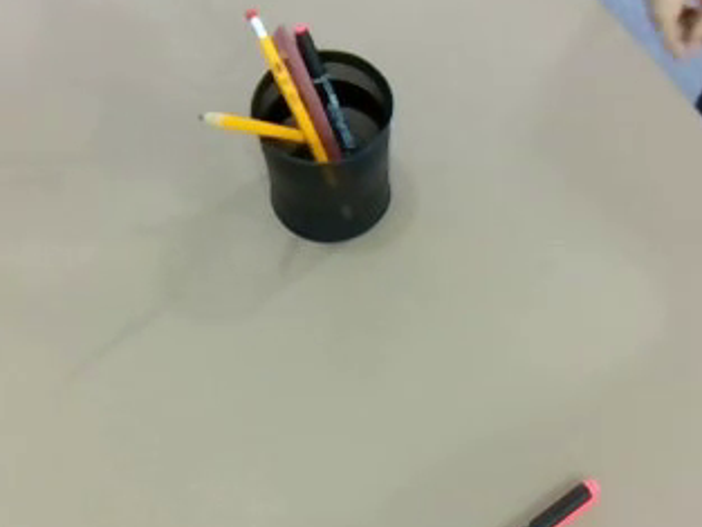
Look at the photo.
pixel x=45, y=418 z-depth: 48.9 cm
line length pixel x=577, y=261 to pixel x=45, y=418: 36.1 cm
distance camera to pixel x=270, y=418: 48.6 cm
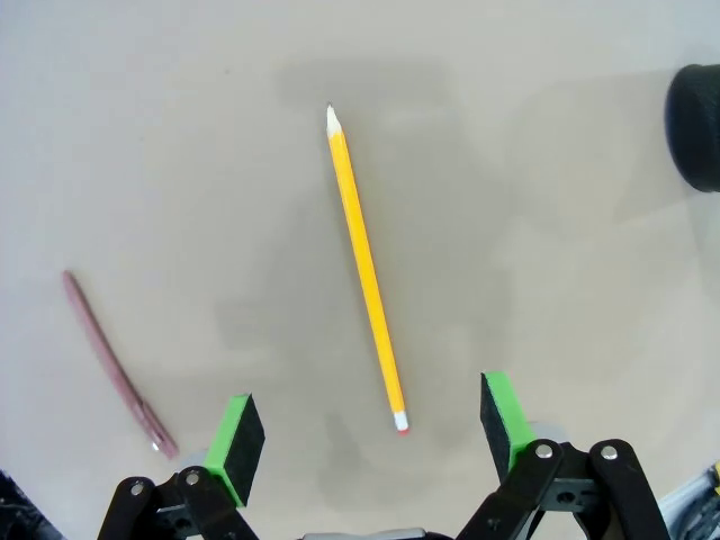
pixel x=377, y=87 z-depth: 17.9 cm
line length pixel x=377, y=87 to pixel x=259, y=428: 15.7 cm
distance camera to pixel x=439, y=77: 17.8 cm
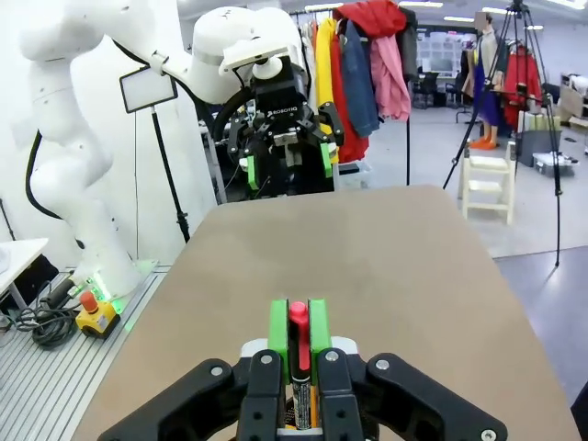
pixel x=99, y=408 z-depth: 34.5 cm
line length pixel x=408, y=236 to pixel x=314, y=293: 22.8 cm
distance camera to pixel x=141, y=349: 44.3 cm
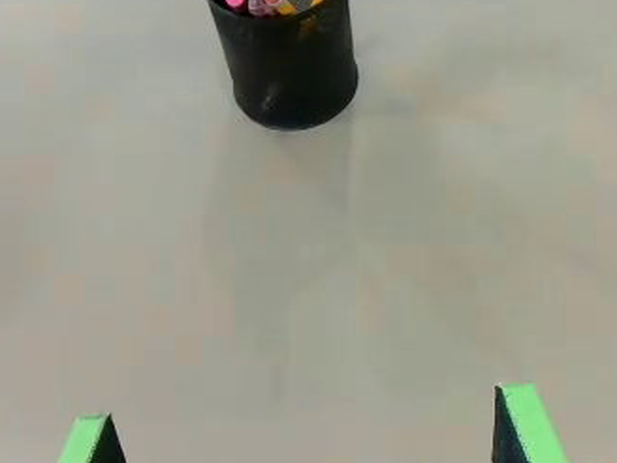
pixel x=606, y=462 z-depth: 31.3 cm
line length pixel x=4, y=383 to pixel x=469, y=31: 37.4 cm
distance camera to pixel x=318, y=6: 33.7 cm
